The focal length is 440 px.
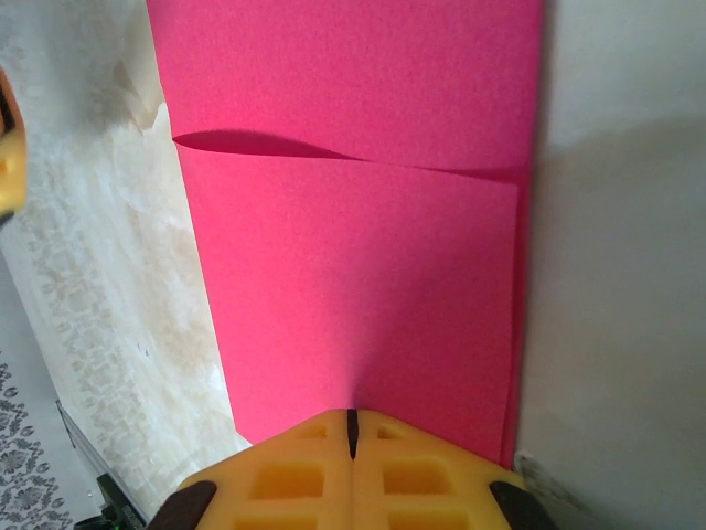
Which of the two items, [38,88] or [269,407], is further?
[38,88]

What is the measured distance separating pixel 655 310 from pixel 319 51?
5.9 centimetres

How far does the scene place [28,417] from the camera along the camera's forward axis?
1.870ft

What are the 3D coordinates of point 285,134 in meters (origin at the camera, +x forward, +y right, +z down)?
(0.080, -0.013, -0.025)

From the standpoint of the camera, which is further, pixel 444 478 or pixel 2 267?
pixel 2 267

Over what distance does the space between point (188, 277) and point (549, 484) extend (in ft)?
0.37

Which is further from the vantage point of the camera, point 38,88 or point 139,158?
point 38,88

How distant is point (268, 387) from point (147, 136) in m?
0.08

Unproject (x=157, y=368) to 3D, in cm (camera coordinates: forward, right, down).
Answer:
(19.3, -8.8, 4.4)

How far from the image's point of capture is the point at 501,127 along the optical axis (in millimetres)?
52

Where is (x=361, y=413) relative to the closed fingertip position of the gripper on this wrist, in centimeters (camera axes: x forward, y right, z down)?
(-0.6, 0.1, -0.6)

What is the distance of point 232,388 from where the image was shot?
0.445 feet

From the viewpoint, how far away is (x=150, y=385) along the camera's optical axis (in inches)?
8.37

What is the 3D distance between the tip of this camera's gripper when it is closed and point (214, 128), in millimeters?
74

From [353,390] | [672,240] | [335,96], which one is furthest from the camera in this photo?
[353,390]

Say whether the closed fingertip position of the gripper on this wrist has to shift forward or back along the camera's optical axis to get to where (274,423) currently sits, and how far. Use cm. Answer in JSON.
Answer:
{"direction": "forward", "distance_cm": 2.9}

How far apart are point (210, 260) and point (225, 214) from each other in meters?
0.02

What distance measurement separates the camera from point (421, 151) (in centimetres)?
6.0

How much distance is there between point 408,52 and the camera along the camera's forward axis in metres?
0.06

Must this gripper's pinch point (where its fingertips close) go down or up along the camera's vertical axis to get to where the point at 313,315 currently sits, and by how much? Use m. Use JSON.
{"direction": "up", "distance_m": 0.026}

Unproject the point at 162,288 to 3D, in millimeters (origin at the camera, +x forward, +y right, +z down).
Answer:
(157, -69, 7)

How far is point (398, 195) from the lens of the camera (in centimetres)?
6.6

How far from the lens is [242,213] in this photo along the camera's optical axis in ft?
0.33

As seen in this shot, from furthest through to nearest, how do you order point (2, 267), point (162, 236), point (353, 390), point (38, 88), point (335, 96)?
point (2, 267) → point (38, 88) → point (162, 236) → point (353, 390) → point (335, 96)

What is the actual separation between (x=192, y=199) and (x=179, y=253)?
1.07 inches

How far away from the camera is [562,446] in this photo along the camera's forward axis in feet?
0.20

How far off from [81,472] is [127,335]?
1.832 feet
